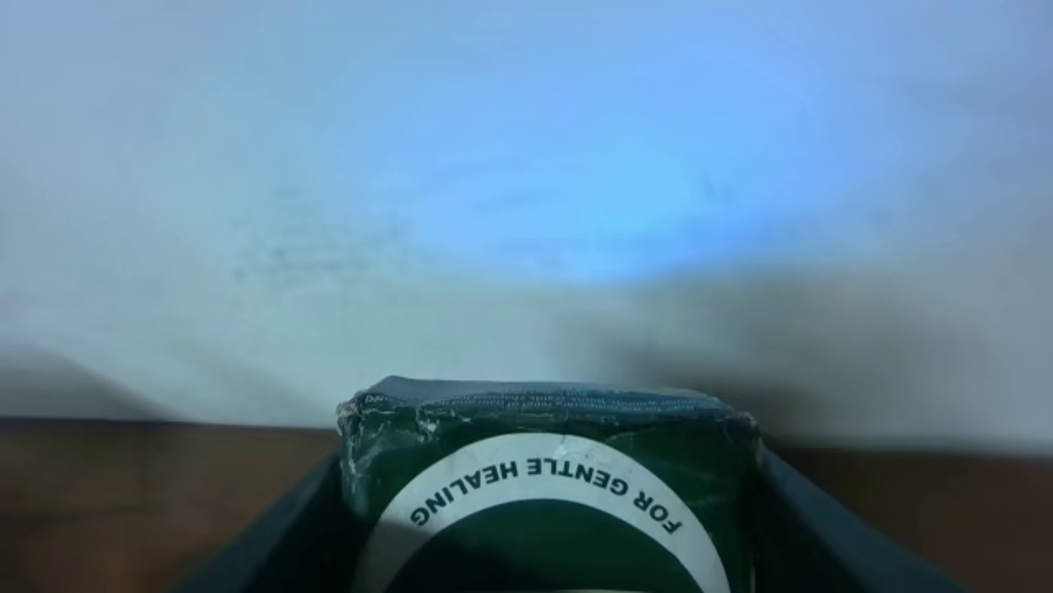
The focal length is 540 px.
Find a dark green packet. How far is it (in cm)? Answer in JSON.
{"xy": [532, 486], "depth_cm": 7.4}
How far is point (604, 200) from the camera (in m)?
0.193
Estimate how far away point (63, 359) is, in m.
0.382
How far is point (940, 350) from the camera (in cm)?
20.8
